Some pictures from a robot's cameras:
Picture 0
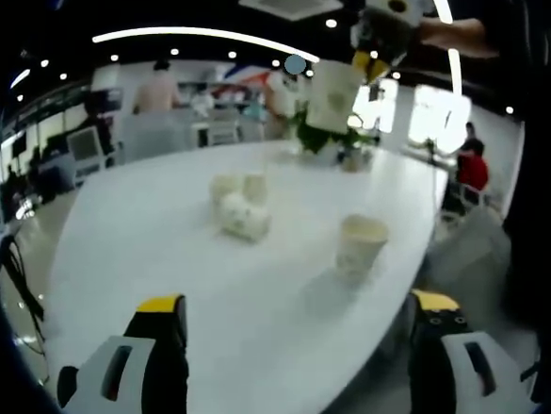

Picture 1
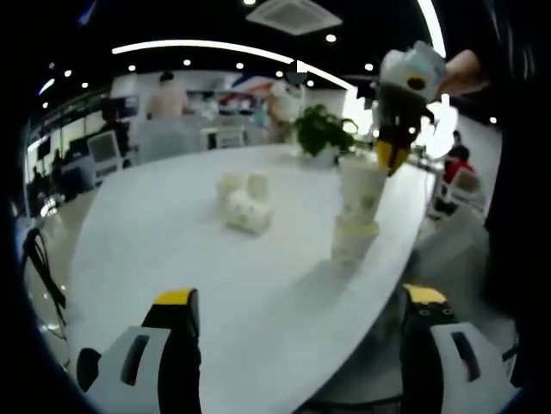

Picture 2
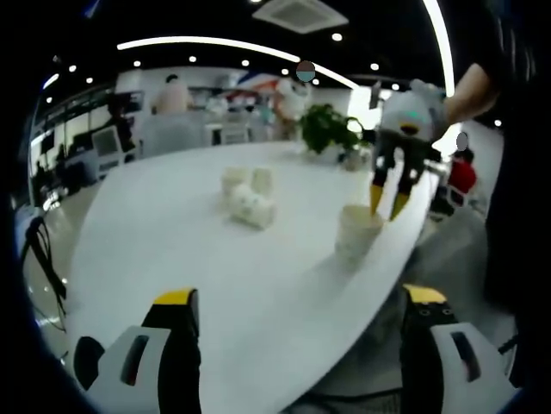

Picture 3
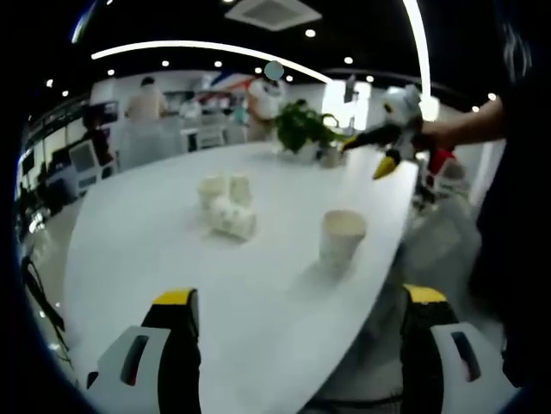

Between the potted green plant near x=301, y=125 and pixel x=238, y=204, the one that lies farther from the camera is the potted green plant near x=301, y=125.
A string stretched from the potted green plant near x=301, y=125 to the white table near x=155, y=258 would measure 745 mm.
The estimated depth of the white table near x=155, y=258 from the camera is 267 mm.
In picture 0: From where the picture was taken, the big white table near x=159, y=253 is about 314 mm away.
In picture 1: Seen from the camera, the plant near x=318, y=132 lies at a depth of 795 mm.
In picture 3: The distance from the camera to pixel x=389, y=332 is 196 mm.
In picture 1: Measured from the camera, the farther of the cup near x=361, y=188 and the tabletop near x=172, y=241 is the tabletop.
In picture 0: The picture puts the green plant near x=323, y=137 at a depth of 830 mm.
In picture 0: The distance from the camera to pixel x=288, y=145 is 1342 mm.
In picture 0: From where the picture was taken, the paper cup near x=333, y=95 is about 192 mm away.
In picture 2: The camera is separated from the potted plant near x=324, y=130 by 800 mm.
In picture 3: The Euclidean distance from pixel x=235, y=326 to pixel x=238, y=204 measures 312 mm.
